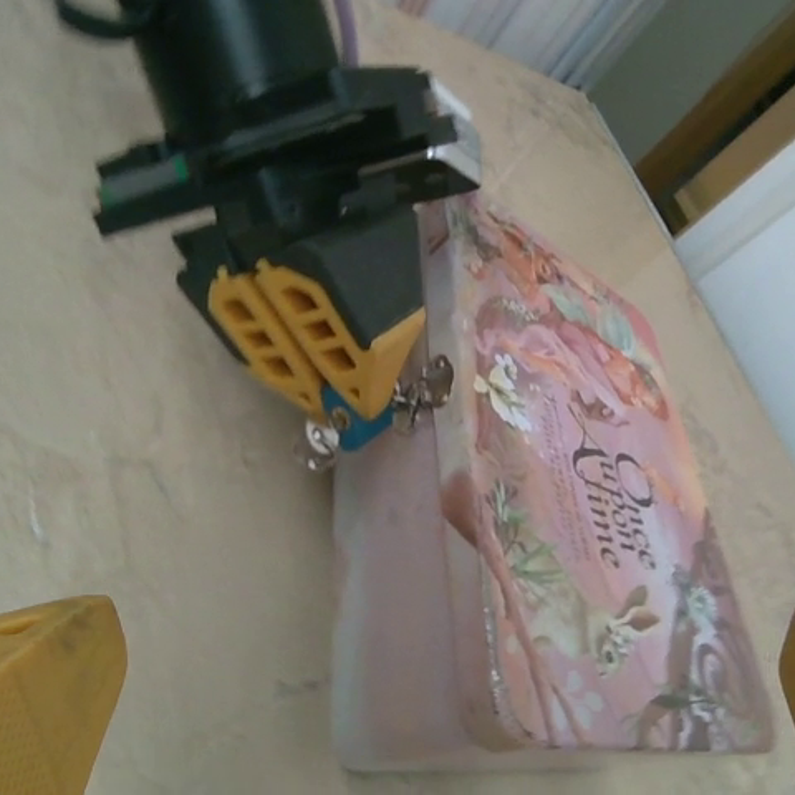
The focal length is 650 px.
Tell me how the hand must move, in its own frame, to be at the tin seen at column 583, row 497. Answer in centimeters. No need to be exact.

Right 5 centimetres, down 8 centimetres, forward 15 centimetres

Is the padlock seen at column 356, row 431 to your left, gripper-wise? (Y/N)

Y

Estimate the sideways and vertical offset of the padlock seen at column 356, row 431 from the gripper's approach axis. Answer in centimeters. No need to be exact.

Left 3 centimetres, down 4 centimetres

